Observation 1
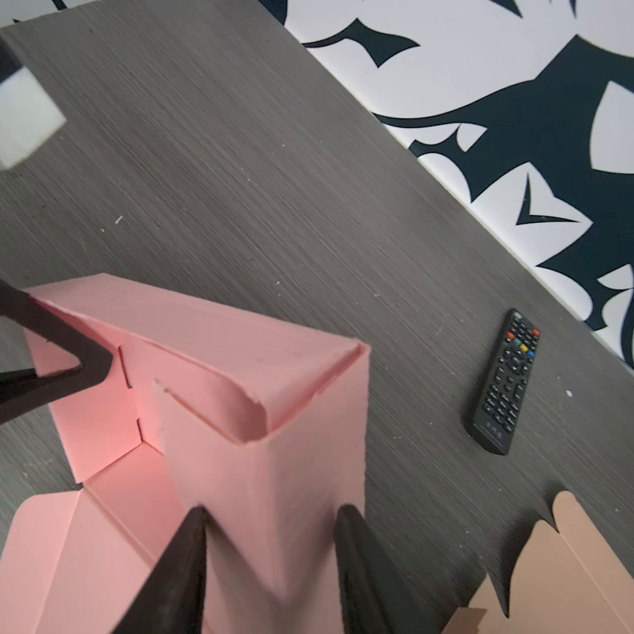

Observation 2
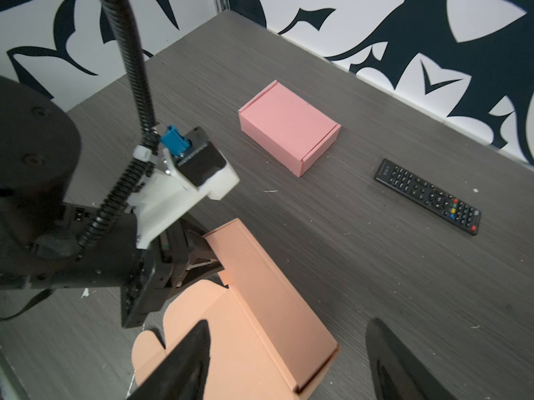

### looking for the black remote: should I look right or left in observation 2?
Right.

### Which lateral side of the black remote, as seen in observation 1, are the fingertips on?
Left.

